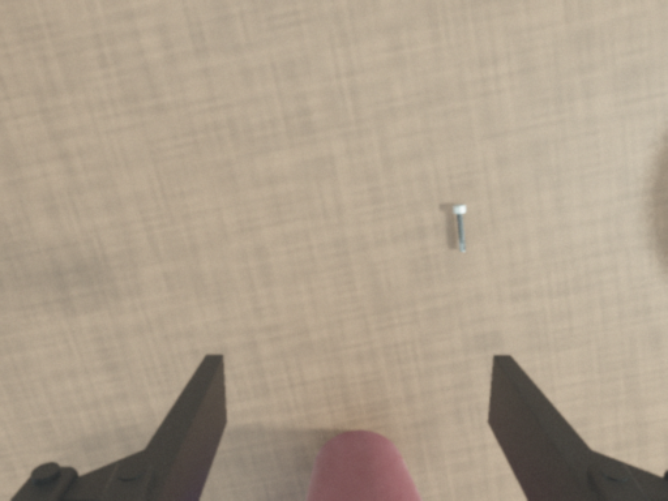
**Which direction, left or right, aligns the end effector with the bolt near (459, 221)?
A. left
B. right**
B

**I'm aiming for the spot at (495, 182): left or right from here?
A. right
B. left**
A

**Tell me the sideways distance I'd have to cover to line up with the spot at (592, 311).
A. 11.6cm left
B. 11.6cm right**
B

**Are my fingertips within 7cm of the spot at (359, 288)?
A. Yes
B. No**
B

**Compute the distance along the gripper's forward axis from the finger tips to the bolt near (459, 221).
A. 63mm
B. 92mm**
B

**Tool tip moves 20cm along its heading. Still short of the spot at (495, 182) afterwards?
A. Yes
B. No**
B

